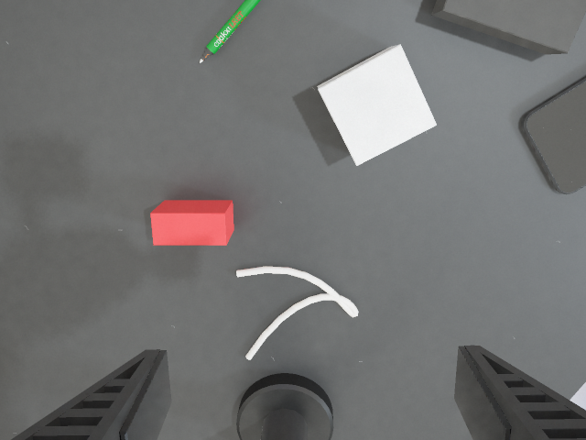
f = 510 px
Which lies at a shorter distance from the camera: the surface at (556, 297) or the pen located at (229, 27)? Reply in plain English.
Of the two, the surface at (556, 297) and the pen located at (229, 27), the one nearest the camera is the pen located at (229, 27).
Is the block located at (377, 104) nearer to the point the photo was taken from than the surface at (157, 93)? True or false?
True
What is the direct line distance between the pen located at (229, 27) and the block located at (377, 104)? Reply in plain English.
Taking depth into account, the pen located at (229, 27) and the block located at (377, 104) are 12.7 centimetres apart.
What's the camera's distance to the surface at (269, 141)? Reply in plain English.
Measured from the camera, the surface at (269, 141) is 41.3 centimetres away.
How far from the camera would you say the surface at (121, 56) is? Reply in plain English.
From the lens, the surface at (121, 56) is about 39.9 centimetres away.
